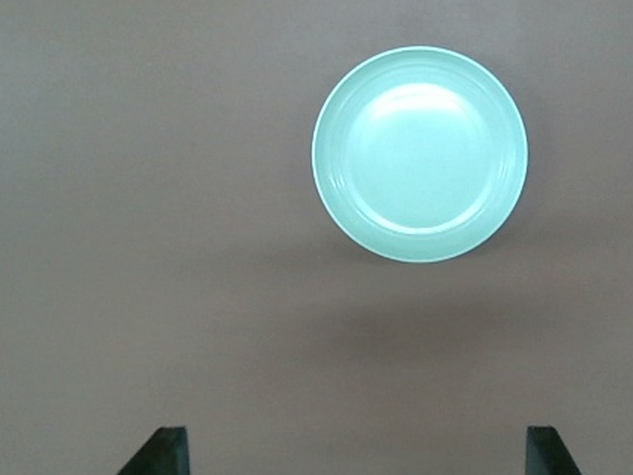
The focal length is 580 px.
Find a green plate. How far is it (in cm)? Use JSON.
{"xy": [417, 145], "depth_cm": 54.4}
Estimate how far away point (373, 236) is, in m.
0.548
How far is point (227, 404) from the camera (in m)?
0.607
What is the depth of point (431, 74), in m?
0.531
